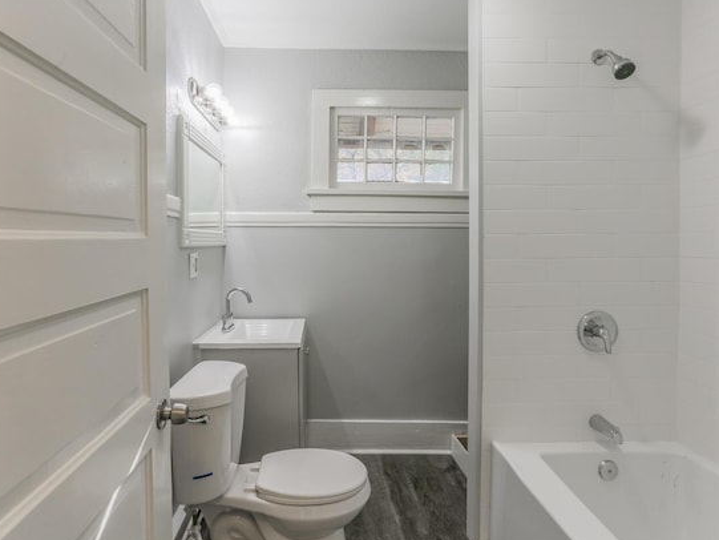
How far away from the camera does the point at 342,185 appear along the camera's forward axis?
9.20ft

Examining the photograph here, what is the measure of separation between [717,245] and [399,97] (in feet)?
6.07

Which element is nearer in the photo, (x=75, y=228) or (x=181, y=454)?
(x=75, y=228)

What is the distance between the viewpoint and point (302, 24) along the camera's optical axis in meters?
2.48

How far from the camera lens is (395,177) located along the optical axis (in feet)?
9.34

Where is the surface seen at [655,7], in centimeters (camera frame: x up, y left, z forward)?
(97, -109, 164)

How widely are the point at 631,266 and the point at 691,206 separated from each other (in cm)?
29

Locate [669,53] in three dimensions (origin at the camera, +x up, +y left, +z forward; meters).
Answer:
(0.80, -1.14, 1.64)

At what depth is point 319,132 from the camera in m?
2.73

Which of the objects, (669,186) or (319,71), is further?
(319,71)

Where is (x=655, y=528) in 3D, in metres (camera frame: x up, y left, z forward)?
(-0.91, -1.04, 1.58)

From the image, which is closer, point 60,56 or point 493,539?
point 60,56

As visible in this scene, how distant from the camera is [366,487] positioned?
1.64 metres

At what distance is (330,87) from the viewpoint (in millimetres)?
2739

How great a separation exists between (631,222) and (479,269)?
23.4 inches

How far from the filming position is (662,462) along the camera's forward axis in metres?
1.62

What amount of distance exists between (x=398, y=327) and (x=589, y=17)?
1831mm

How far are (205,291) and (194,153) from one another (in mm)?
683

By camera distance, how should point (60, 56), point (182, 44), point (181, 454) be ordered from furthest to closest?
point (182, 44)
point (181, 454)
point (60, 56)

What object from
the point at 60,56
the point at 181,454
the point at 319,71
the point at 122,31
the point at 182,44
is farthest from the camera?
the point at 319,71

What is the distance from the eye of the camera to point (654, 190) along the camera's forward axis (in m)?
1.66

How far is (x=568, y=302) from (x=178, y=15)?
6.32 ft

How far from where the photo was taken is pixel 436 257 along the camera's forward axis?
2.78m
